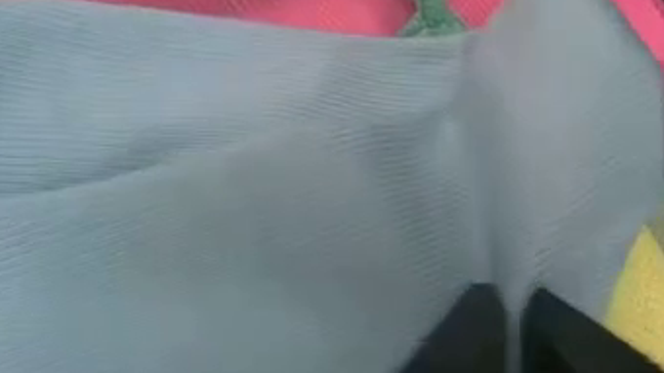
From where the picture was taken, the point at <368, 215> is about 115 millimetres away.
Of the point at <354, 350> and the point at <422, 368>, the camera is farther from the point at <354, 350>.
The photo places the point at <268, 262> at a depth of 112 millimetres.
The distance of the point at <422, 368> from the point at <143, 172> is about 61 millimetres.
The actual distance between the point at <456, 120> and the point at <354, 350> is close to 46 millimetres.
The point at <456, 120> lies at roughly 120 millimetres from the camera.
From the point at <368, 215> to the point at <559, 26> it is 47 millimetres.
